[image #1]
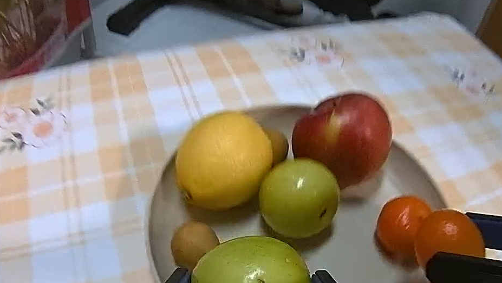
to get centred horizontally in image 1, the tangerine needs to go left.
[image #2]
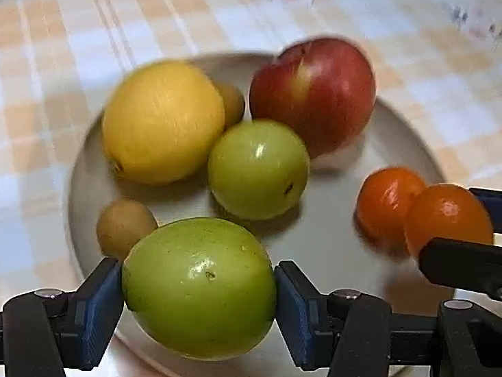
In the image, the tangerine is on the right.
